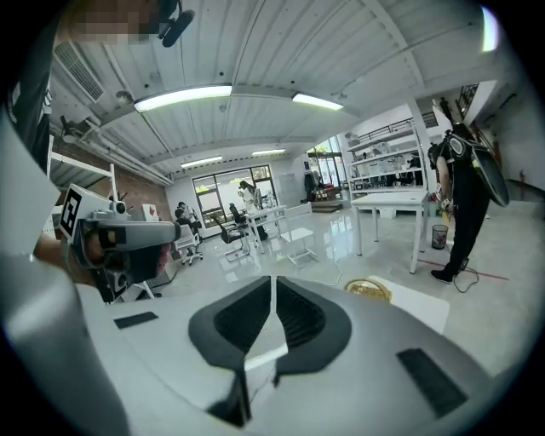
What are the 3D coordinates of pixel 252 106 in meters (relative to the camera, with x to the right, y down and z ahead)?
(-0.413, -2.111, 2.044)

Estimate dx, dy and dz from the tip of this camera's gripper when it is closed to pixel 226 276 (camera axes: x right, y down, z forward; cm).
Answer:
(-76.2, 94.7, 178.0)

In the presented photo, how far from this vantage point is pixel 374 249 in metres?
1.539

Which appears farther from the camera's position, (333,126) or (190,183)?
(190,183)

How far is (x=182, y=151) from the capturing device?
2756mm

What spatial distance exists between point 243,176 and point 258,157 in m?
1.039

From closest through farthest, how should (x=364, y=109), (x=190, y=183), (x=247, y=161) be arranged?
(x=364, y=109), (x=190, y=183), (x=247, y=161)

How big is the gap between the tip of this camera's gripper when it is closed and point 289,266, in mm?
1842

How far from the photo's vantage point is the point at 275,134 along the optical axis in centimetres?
352.6

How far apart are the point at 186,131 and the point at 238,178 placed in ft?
9.233

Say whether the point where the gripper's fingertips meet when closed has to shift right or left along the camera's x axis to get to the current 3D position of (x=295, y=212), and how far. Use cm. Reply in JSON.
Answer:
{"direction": "right", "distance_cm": 27.3}

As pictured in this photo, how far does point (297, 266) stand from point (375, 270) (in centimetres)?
95.4

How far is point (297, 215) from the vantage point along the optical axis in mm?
1535

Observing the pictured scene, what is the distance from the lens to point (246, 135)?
3.221 m

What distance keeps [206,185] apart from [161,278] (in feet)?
11.885

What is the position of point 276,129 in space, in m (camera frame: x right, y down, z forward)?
(0.073, -2.399, 3.256)

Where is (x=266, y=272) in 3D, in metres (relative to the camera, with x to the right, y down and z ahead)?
(-0.099, 0.844, 1.784)

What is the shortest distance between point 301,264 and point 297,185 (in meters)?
4.362

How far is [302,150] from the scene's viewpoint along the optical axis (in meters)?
4.945

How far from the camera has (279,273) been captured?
167.5 centimetres

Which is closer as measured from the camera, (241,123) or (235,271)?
(235,271)

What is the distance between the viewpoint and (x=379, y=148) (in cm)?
234.3

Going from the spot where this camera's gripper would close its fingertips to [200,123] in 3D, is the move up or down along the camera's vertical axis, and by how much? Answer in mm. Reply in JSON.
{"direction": "up", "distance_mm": 1911}

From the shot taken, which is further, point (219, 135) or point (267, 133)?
point (267, 133)

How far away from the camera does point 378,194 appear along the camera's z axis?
1.466m

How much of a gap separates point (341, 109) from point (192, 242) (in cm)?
472.0

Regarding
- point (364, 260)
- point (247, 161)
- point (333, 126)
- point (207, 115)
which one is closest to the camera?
point (364, 260)
